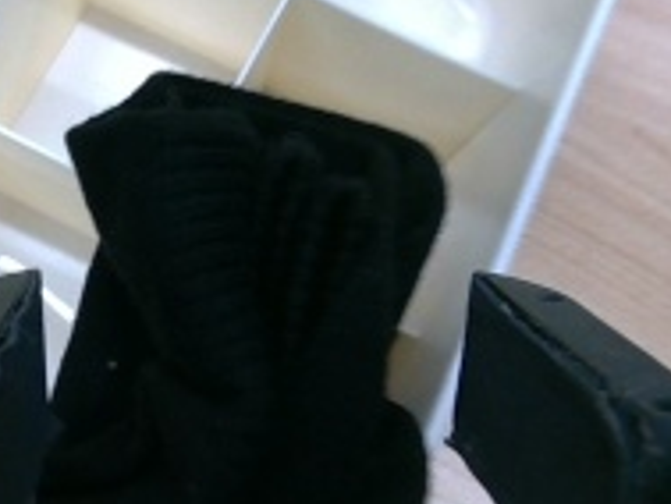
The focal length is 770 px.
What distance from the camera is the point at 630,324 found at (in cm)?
23.0

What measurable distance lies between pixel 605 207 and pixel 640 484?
179mm

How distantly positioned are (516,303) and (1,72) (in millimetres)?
144

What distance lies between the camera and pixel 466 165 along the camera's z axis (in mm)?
202

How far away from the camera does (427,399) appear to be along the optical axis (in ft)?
0.409

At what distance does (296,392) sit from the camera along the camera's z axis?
0.105 m

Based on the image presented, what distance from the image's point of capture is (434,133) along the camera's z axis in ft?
0.689

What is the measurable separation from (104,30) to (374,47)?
81 mm

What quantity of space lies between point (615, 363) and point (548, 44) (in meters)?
0.122

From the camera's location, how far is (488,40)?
0.241 meters

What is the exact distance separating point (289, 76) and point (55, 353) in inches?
3.82

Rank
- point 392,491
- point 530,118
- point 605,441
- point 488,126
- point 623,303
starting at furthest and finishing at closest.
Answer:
point 623,303 → point 488,126 → point 530,118 → point 392,491 → point 605,441

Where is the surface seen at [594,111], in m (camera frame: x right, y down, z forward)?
(0.075, -0.041, 0.248)

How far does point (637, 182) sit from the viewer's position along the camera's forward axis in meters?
0.244

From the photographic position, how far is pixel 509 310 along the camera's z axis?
3.61 inches

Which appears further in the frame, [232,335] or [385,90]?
[385,90]

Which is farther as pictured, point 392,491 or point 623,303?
point 623,303

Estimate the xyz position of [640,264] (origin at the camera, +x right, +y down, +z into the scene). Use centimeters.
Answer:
(8.4, 0.4, 23.7)

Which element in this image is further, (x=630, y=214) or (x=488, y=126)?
(x=630, y=214)

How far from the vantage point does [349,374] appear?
102 mm

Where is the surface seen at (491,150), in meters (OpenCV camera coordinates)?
(0.034, -0.022, 0.182)

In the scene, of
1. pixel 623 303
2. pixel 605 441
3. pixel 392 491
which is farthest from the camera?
pixel 623 303
